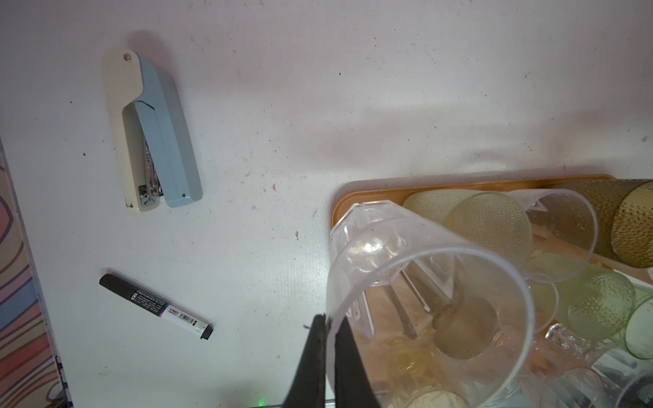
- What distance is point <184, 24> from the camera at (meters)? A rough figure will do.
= 0.25
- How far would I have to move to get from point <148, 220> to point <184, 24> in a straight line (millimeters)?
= 215
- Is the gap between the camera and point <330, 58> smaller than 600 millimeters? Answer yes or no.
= yes
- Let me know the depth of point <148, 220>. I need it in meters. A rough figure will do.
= 0.28
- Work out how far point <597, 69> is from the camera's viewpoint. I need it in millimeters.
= 281
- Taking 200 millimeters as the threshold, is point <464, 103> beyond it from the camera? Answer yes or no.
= yes
